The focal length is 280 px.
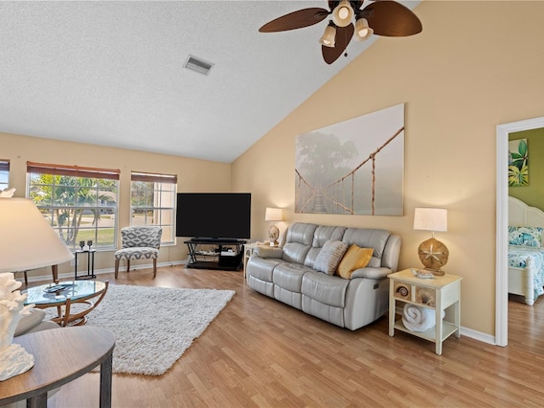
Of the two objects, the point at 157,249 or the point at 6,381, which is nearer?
the point at 6,381

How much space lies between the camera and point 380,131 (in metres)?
3.59

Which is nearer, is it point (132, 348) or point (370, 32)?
point (370, 32)

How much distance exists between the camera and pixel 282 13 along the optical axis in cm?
301

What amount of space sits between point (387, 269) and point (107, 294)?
12.4ft

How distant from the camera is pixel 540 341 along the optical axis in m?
2.58

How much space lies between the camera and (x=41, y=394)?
3.64 feet

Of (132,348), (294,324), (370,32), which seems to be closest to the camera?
(370,32)

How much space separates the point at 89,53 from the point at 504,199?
4.61m

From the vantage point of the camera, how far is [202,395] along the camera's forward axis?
194 centimetres

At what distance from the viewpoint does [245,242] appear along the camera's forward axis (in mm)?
5857

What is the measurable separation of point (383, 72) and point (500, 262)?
2.62m

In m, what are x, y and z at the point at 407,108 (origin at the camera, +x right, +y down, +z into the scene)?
(1.67, -1.17, 3.32)

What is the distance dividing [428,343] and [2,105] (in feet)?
19.5

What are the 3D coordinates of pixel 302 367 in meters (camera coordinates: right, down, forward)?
(0.25, 1.33, 2.24)

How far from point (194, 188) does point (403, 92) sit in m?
4.72

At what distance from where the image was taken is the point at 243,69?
3.76 meters

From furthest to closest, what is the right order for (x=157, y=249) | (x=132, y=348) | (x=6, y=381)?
(x=157, y=249), (x=132, y=348), (x=6, y=381)

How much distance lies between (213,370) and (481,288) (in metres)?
2.66

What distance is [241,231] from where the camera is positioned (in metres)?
5.63

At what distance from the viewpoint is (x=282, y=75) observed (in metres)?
4.00

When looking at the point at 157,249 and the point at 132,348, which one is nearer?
the point at 132,348

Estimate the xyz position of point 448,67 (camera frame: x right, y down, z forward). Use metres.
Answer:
(1.94, -1.50, 2.93)
